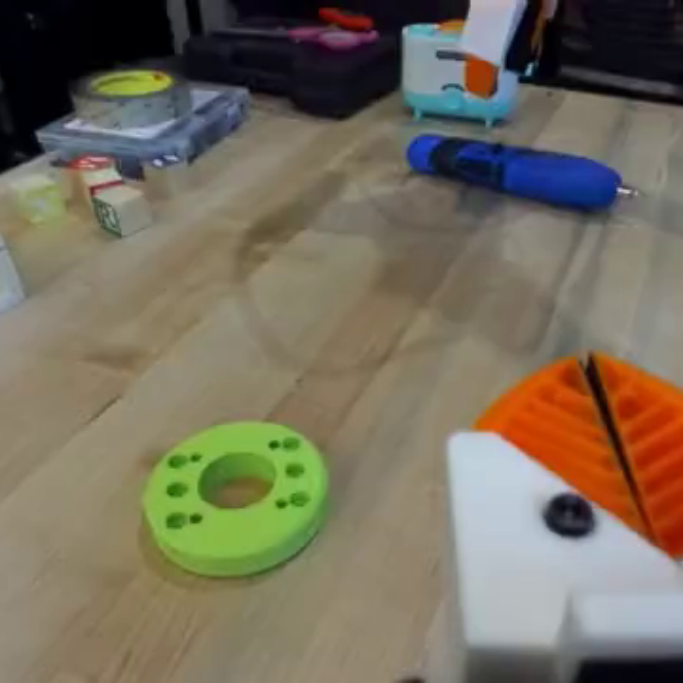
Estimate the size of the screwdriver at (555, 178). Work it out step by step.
True size ≈ 22.4 cm
Opposite edges: (409, 149), (636, 194)
Size in pixels = √((636 - 409)² + (194 - 149)²) = 231 px
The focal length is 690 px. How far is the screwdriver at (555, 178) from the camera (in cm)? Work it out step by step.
Depth = focal length × true size / size in pixels = 690 × 22.4 / 231 = 66.9 cm
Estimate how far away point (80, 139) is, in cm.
65.6
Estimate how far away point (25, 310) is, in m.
0.486
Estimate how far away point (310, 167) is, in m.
0.692
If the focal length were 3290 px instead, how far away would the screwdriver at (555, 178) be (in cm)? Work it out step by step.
Depth = focal length × true size / size in pixels = 3290 × 22.4 / 231 = 319.0 cm
